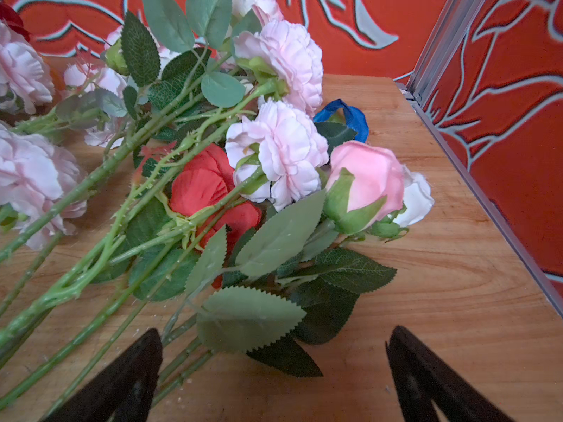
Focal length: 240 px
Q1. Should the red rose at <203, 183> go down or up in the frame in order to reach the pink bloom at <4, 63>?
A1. Up.

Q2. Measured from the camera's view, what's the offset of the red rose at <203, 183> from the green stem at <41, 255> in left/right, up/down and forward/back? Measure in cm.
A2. 11.1 centimeters to the right, then 4.8 centimeters up, then 0.7 centimeters forward.

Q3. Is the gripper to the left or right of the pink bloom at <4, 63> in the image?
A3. Right.

